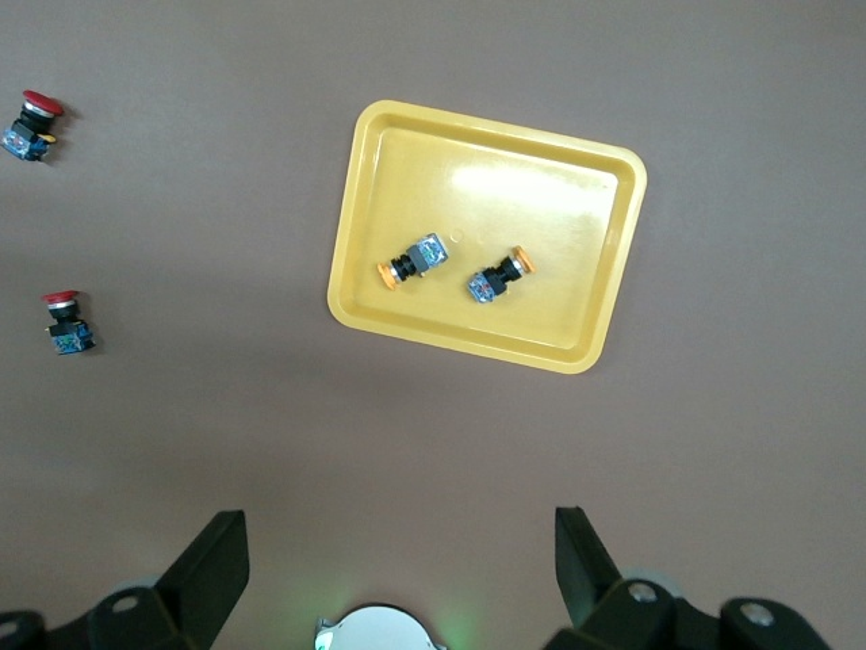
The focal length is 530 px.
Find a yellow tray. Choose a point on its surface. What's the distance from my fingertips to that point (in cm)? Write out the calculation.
Where the fingertips would meet: at (401, 517), depth ≈ 16.4 cm
Yellow tray: at (491, 186), depth ≈ 61.6 cm
Ahead = object depth − fingertip depth = 61.6 − 16.4 = 45.2 cm
Right of the fingertips ≈ 7.6 cm
Down from the fingertips ≈ -22.6 cm
Distance = √(ahead² + right² + down²) = √(45.2² + 7.6² + (-22.6)²) = 51.1 cm
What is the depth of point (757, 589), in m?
0.68
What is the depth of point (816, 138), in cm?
57.8
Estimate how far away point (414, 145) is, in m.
0.61
